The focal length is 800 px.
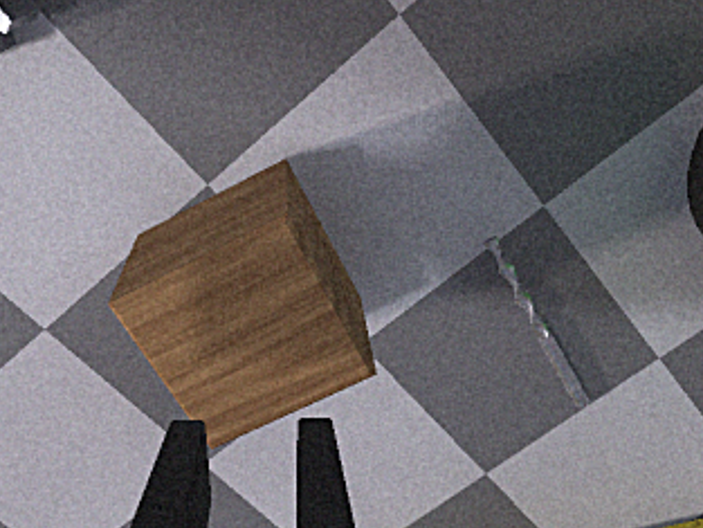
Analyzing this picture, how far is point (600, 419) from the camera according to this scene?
0.194 meters

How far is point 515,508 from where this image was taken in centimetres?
20.3

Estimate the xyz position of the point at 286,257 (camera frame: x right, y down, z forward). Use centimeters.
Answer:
(-1.1, -0.1, 13.3)

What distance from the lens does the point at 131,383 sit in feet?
0.589

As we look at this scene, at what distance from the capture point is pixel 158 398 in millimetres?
182

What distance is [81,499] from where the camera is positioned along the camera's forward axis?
0.191 meters

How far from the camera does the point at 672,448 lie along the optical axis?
199mm

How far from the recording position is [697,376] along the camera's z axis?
19.1 cm

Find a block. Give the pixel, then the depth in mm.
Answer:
(245,306), 136 mm

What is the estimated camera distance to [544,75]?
6.32 inches
